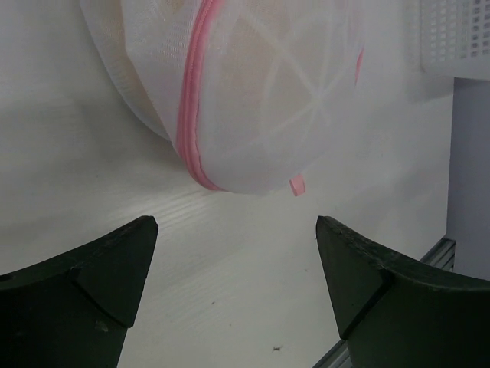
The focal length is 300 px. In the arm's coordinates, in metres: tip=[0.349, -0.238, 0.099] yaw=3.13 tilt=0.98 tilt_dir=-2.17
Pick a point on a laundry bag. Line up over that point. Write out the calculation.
Laundry bag: at (246, 82)
Where the gripper would land: (160, 198)
Error right in the picture ≈ 0.002 m
Error up in the picture ≈ 0.066 m
Picture right, in the arm's axes = (cos(yaw), sin(yaw)) = (cos(3.13), sin(3.13)) = (-1.000, 0.012)
Picture up, in the arm's axes = (-sin(yaw), cos(yaw)) = (-0.012, -1.000)
Move = error right × picture right + error up × picture up = 0.002 × (-1.000, 0.012) + 0.066 × (-0.012, -1.000) = (-0.003, -0.066) m
Target = tip + move = (0.349, -0.238) + (-0.003, -0.066) = (0.346, -0.304) m
Distance to move = √((-0.003)² + (-0.066)²) = 0.066 m
Lined up before the move (within 0.02 m)? 0.066 ≥ 0.02, so no
